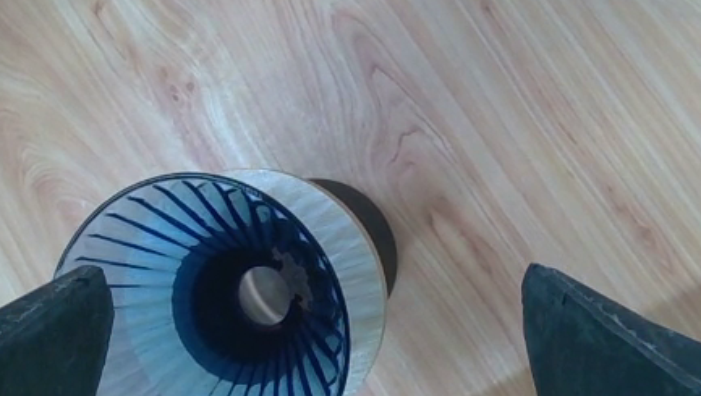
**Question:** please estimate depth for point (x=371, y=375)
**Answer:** In camera coordinates, point (x=371, y=375) has a depth of 39.4 cm.

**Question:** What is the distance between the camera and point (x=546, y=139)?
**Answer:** Point (x=546, y=139) sits 37.5 cm from the camera.

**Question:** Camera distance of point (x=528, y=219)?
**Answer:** The z-distance from the camera to point (x=528, y=219) is 37.7 cm.

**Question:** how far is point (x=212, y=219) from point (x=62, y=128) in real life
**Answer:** A straight line from point (x=62, y=128) to point (x=212, y=219) would be 23.9 cm long.

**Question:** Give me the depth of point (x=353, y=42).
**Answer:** From the look of it, point (x=353, y=42) is 39.1 cm from the camera.

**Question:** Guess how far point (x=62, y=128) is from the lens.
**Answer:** Point (x=62, y=128) has a depth from the camera of 42.3 cm.

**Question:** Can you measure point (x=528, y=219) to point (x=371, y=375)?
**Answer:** Taking depth into account, point (x=528, y=219) and point (x=371, y=375) are 12.3 cm apart.

